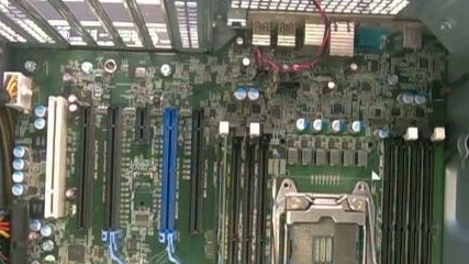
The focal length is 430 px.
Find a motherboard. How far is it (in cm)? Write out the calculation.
Position in the image: (199, 189)
Edge pixels: (29, 226), (440, 215)
Apparent span = sqrt((440 - 29)^2 + (226 - 215)^2) = 411 px
Actual span ≈ 30.7 cm
Depth = focal length * actual span / apparent span = 430 * 30.7 / 411 = 32.1 cm
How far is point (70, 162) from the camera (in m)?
0.322
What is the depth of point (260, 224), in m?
0.324
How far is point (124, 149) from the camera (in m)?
0.324
